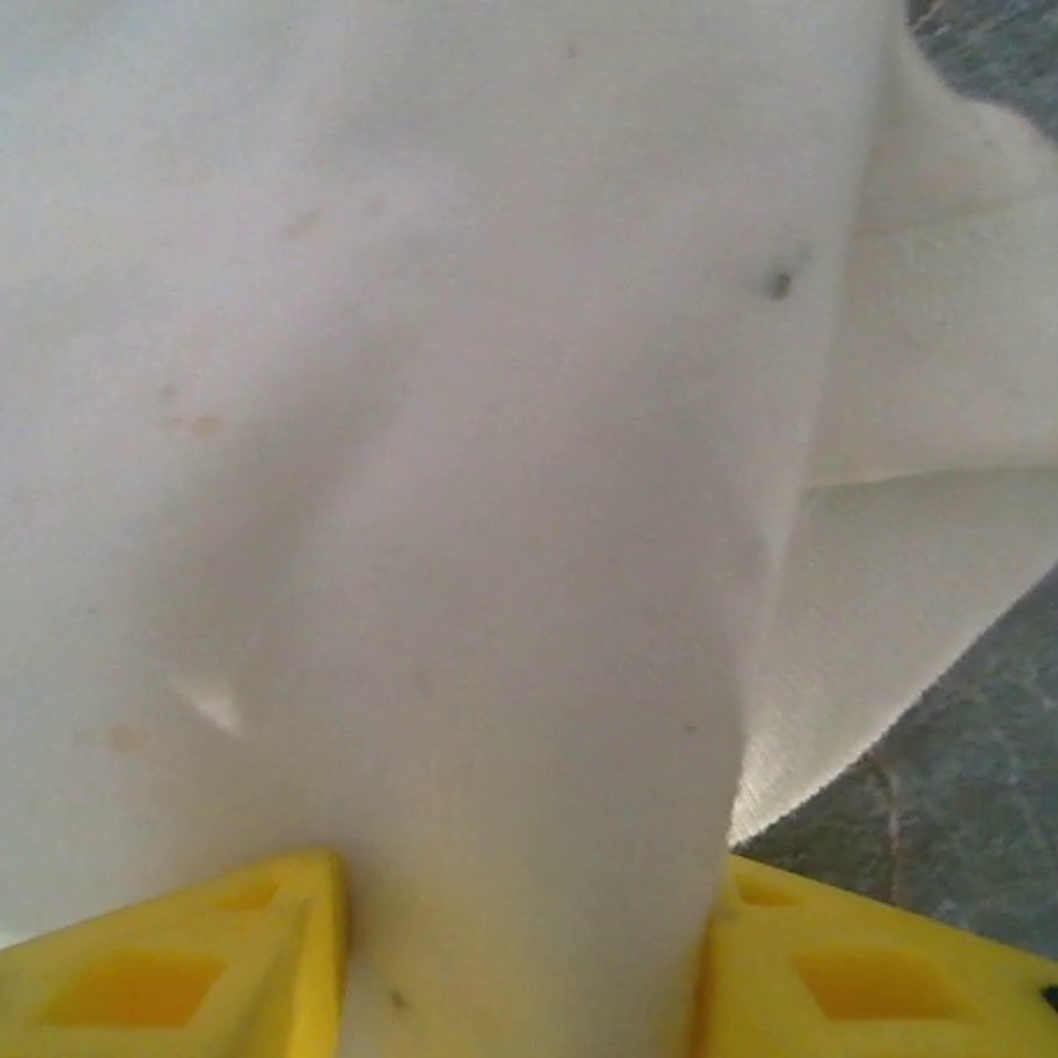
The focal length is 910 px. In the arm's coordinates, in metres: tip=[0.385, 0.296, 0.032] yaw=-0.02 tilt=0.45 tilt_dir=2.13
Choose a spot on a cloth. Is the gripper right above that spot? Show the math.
Cloth: at (441, 441)
Where the gripper would land: (505, 890)
Offset right in the image ≈ -0.008 m
Offset up in the image ≈ 0.047 m
Image right, in the arm's axes = (cos(yaw), sin(yaw)) = (cos(-0.02), sin(-0.02)) = (1.000, -0.020)
Image up, in the arm's axes = (-sin(yaw), cos(yaw)) = (0.020, 1.000)
Move = offset right · image right + offset up · image up = -0.008 · (1.000, -0.020) + 0.047 · (0.020, 1.000) = (-0.007, 0.047) m
Target = tip + move = (0.385, 0.296) + (-0.007, 0.047) = (0.378, 0.343) m
Distance to move = √((-0.007)² + 0.047²) = 0.048 m
Lined up (within 0.02 m)? 0.048 ≥ 0.02, so no
